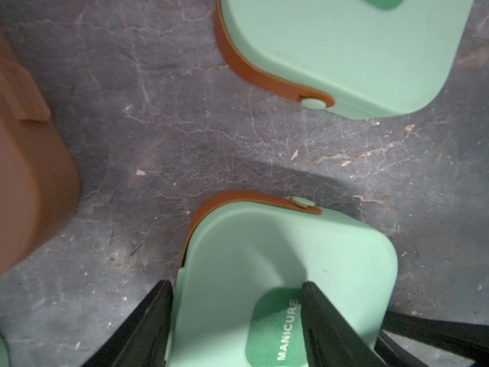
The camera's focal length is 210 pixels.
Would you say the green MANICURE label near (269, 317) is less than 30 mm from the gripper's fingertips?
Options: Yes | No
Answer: Yes
